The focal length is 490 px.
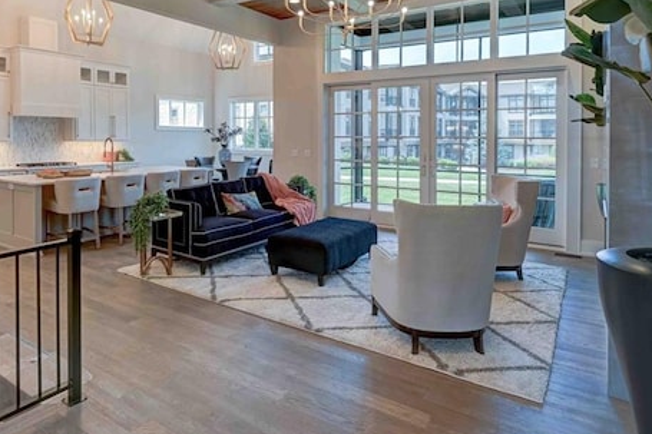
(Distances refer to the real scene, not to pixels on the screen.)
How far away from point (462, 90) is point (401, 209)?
13.8ft

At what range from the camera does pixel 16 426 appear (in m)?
2.37

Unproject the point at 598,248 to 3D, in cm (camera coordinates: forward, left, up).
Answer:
(612, -314, -35)

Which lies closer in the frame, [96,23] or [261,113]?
[96,23]

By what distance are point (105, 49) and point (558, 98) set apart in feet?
26.4

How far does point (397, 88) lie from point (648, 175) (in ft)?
15.8

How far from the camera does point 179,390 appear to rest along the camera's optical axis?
2.76 metres

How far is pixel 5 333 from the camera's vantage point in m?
3.39

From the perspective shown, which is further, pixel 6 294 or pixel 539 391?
pixel 6 294

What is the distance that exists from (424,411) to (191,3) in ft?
18.6

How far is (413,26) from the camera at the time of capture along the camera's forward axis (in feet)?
23.2

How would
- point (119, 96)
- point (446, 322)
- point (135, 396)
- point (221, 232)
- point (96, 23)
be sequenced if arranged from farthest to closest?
1. point (119, 96)
2. point (96, 23)
3. point (221, 232)
4. point (446, 322)
5. point (135, 396)

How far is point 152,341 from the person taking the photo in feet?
11.0

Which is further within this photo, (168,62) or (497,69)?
(168,62)

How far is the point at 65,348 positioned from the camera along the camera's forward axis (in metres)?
3.31

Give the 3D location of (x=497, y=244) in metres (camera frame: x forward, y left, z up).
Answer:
(3.27, -1.08, -0.16)

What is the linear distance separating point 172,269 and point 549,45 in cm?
518

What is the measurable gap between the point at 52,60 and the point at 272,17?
3985mm

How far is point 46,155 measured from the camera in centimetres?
866

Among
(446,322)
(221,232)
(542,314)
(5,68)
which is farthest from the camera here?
(5,68)

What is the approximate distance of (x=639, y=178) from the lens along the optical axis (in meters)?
2.82

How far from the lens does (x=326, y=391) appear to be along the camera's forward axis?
2824 millimetres

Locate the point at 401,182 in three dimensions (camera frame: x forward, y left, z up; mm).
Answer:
(7368, -1093, 520)
